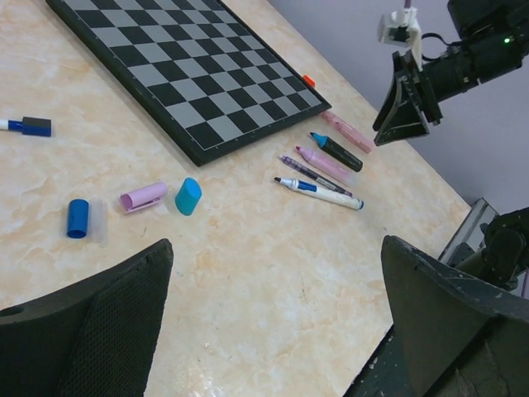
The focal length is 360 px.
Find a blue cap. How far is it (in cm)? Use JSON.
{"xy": [189, 193], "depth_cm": 34.5}
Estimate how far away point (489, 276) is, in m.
0.45
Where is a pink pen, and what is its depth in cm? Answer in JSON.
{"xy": [321, 161], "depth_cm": 52.1}
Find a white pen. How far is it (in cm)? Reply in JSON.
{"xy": [296, 185], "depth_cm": 46.0}
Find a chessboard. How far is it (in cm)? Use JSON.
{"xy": [213, 84], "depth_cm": 48.7}
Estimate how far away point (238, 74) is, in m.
0.54
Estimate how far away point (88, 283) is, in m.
0.10
